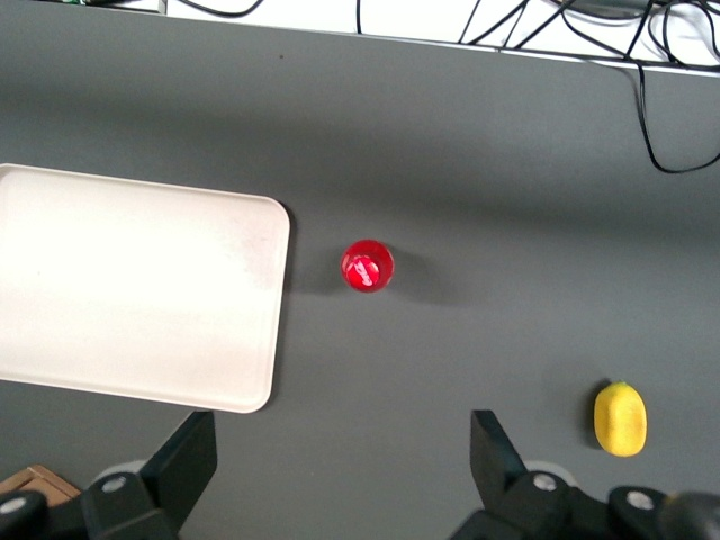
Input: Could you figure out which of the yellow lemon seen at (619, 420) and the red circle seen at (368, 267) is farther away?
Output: the yellow lemon
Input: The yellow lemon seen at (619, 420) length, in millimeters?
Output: approximately 85 mm
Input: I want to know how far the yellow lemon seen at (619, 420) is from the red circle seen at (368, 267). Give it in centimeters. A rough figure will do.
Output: approximately 36 cm
